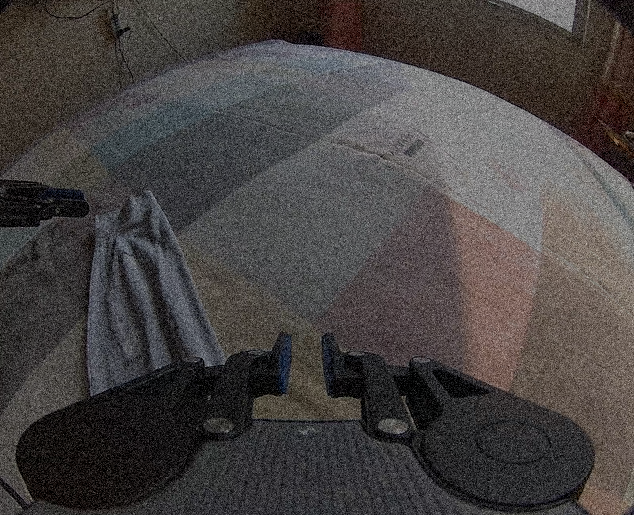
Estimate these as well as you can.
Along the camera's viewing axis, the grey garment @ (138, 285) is 248 millimeters out.
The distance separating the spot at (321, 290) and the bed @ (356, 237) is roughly 69 millimeters.
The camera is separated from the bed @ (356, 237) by 280 millimeters.
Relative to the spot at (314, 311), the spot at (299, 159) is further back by 130 millimeters.
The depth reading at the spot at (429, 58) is 1380 millimeters.
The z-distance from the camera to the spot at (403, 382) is 87 millimeters.
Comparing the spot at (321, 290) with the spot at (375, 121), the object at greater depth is the spot at (375, 121).
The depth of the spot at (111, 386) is 190 millimeters.
